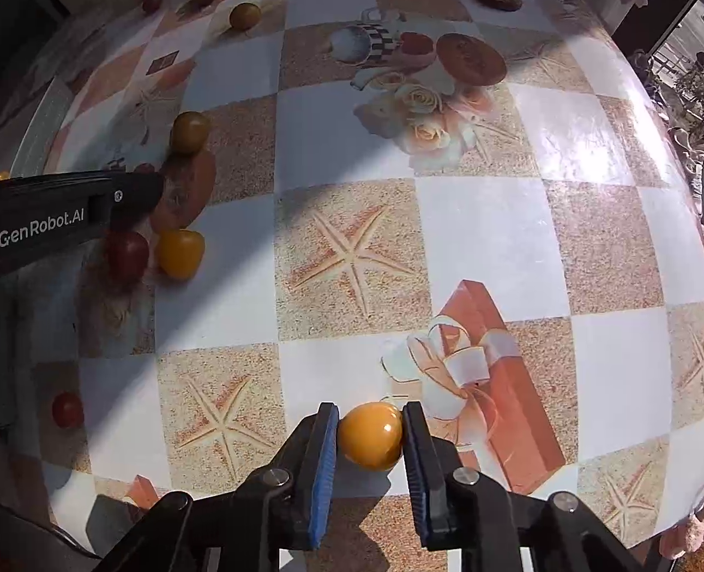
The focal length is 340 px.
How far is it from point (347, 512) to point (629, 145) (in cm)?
24.2

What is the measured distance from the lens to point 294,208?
143mm

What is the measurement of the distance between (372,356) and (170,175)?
5.51 inches

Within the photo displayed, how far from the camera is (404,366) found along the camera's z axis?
12.5 cm

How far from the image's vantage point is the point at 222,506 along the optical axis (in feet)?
0.21

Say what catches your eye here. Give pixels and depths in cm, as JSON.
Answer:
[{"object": "yellow tomato", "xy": [370, 435], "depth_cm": 10.1}]

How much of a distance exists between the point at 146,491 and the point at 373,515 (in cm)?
11.4

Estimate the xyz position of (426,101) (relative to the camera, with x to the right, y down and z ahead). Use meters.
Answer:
(0.036, -0.095, 0.150)

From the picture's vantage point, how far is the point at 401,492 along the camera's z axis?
114 millimetres

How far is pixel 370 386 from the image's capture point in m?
0.12

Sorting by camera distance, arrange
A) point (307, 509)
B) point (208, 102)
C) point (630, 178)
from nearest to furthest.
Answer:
point (307, 509) → point (630, 178) → point (208, 102)

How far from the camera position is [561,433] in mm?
111

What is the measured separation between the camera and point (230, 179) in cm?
15.0

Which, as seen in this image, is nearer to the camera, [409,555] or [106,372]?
[409,555]

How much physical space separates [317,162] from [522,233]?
0.317ft

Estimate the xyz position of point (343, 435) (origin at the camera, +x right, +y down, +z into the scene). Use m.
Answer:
(-0.003, 0.051, 0.106)

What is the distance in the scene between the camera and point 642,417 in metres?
0.11

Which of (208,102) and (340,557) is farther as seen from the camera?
(208,102)
